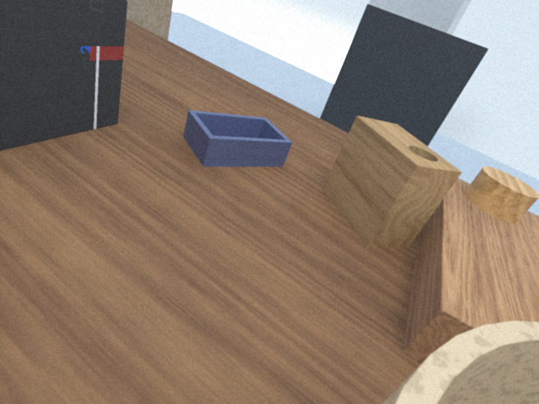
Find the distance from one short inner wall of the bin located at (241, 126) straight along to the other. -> 65mm
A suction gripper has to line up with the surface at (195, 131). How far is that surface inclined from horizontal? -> 90°
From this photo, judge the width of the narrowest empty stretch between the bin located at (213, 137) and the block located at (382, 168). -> 39mm
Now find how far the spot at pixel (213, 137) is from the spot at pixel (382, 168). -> 117mm
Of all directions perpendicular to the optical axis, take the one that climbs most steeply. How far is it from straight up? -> 32°
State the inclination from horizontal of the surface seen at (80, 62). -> 90°
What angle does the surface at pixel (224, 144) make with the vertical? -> 0°
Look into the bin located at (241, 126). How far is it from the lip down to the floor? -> 19mm
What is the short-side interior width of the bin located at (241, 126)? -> 37mm
